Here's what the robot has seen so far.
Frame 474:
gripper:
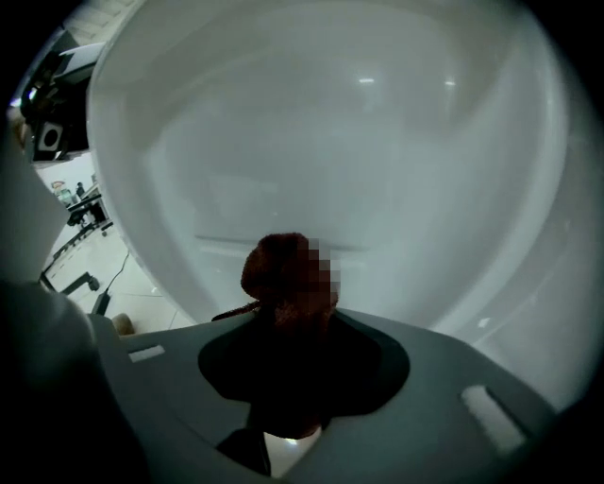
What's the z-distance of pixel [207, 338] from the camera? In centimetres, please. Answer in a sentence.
I'd estimate 4.7 cm.

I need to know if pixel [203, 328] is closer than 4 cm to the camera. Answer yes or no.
No

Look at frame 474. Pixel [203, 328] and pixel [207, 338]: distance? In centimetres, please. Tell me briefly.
Roughly 1.0 cm.

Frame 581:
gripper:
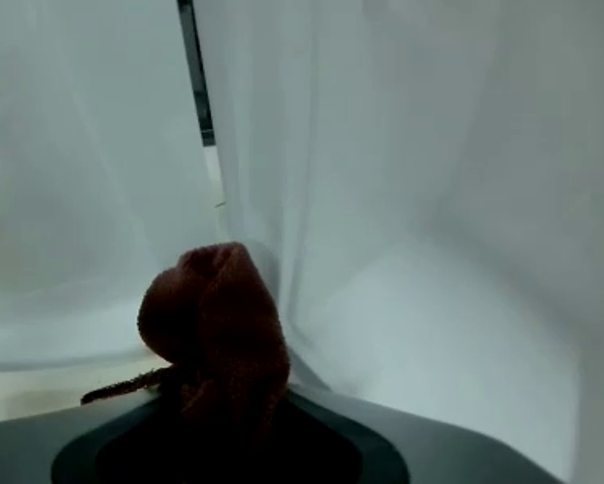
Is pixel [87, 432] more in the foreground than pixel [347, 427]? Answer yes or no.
Yes

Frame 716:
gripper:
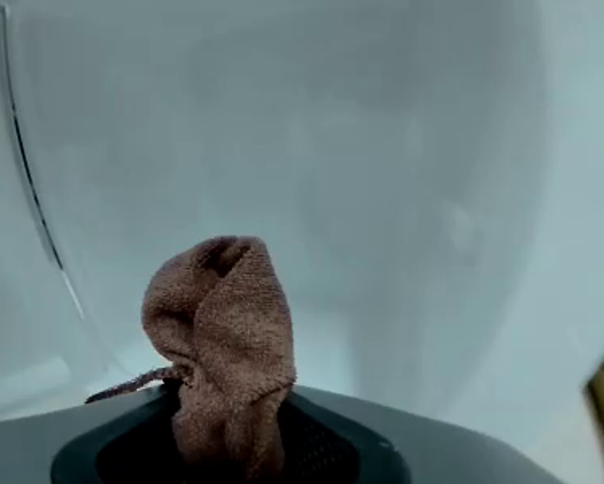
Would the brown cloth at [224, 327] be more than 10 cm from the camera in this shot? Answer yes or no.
No

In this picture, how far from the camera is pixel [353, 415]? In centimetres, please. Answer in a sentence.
I'd say 6.9 cm.

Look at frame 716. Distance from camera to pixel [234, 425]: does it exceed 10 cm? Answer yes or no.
No

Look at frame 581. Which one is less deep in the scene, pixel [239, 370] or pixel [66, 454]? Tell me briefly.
Pixel [66, 454].

